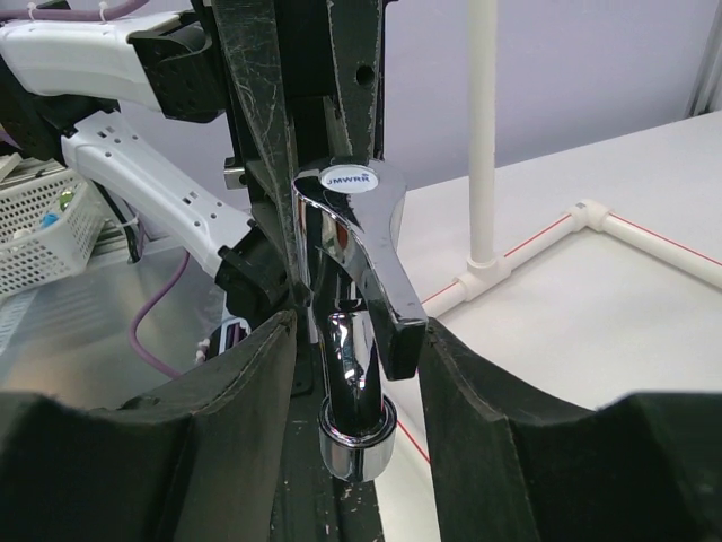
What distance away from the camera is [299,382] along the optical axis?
486 millimetres

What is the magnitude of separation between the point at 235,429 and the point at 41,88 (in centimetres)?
43.7

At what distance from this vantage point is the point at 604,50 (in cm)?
70.3

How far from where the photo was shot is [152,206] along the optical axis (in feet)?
1.46

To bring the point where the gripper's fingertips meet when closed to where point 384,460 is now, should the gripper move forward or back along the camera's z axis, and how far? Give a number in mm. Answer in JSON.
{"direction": "back", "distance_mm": 24}

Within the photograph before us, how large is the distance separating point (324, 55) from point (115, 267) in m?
0.71

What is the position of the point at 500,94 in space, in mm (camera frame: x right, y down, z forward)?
(228, -291, 726)

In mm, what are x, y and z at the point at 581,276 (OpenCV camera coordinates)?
(262, 7, 526)

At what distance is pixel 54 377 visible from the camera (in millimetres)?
584

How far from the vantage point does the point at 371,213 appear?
0.330 ft

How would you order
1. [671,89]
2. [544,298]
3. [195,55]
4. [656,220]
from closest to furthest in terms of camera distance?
[195,55], [544,298], [656,220], [671,89]

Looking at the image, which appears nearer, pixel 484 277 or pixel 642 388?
pixel 642 388

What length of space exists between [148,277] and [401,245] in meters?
0.41

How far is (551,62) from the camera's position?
27.71 inches

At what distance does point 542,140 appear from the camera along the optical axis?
0.79 meters

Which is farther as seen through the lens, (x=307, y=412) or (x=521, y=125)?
(x=521, y=125)

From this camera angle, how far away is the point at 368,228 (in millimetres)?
95

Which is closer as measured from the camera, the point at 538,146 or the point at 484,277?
the point at 484,277

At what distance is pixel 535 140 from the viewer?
0.79 metres

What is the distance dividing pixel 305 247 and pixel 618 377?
0.42 metres

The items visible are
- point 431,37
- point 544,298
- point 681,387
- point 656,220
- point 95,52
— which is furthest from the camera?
point 431,37

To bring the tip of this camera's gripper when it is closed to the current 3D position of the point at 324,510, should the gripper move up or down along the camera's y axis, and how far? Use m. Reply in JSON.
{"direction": "down", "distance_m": 0.195}

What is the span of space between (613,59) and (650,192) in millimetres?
255

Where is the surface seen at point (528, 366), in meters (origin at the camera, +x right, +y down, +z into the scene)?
(0.171, 0.099, 0.453)

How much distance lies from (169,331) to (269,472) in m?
0.55

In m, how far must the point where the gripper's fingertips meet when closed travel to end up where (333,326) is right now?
0.03

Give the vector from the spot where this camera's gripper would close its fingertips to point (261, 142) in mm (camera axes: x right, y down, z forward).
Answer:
(-34, -64, 10)
